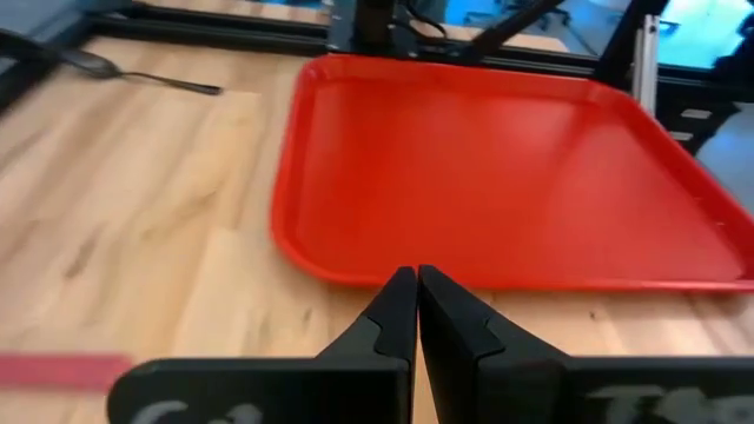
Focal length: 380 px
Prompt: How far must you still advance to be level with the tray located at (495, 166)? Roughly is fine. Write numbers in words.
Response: thirty centimetres

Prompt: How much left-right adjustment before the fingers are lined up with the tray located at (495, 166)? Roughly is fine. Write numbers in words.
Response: right by eleven centimetres

